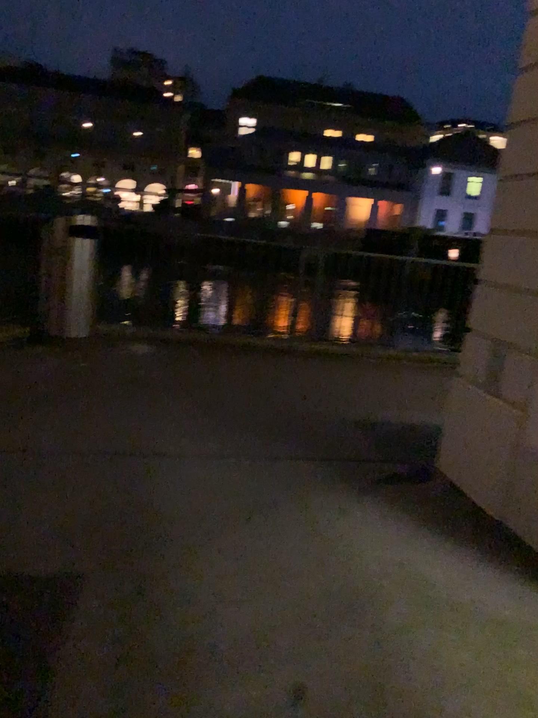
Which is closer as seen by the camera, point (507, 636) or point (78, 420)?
point (507, 636)

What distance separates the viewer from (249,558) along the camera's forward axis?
2.38 meters

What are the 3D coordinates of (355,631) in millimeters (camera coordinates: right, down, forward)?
(298, 949, 2014)

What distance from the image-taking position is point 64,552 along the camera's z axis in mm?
2336

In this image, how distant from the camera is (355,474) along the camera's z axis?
11.0 feet

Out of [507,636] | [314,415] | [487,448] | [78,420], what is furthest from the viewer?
[314,415]

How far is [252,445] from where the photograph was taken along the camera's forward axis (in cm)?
357

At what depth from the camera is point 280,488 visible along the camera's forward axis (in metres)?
3.05

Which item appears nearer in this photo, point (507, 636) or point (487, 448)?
point (507, 636)

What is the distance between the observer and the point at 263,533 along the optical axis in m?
2.59

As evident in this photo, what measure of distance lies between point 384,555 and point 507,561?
542mm

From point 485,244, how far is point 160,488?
206 cm

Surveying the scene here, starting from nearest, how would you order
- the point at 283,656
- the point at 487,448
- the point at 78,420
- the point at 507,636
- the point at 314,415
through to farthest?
the point at 283,656, the point at 507,636, the point at 487,448, the point at 78,420, the point at 314,415

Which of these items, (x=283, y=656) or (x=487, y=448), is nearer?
(x=283, y=656)

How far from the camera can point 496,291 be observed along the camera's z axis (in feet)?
9.96

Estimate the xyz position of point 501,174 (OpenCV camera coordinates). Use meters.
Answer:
(1.20, -0.91, 3.05)

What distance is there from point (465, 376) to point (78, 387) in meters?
2.68

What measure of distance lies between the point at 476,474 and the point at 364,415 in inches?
52.4

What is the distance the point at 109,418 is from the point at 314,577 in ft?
6.33

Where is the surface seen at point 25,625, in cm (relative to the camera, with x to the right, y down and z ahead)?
(-79, 89, 193)

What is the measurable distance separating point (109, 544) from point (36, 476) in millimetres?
732

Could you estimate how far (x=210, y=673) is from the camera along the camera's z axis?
69.6 inches

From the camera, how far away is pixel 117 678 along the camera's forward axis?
5.63 feet
